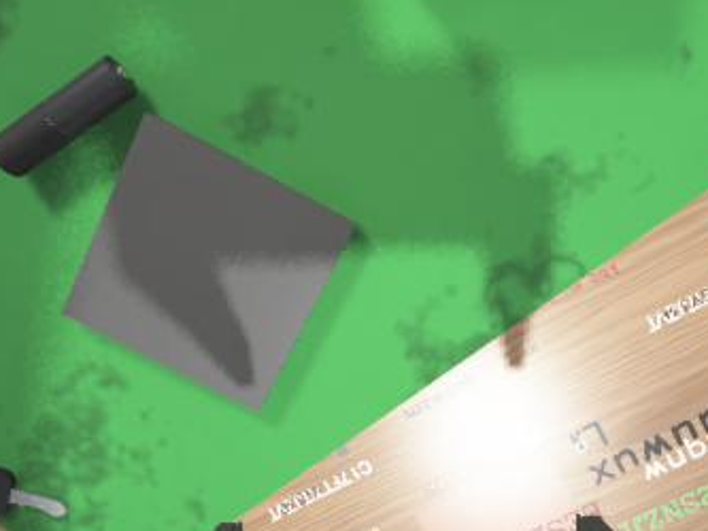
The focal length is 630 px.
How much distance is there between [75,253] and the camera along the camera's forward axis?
23.2 cm

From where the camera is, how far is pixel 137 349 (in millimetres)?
228

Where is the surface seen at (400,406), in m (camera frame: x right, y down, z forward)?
(0.018, 0.053, 0.230)

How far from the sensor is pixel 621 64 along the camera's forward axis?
0.20 metres

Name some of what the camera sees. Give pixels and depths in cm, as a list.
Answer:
- battery [62, 117]: 21.0 cm
- tile [205, 262]: 22.1 cm
- key [1, 491]: 24.7 cm

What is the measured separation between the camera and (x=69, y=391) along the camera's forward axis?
24.1 cm

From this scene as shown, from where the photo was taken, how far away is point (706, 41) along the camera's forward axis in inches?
7.91

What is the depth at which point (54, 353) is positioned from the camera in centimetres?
23.9

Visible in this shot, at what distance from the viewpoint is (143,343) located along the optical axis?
0.23 metres

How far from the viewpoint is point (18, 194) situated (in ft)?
0.76

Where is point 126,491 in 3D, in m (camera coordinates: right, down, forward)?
(-0.089, 0.089, 0.246)
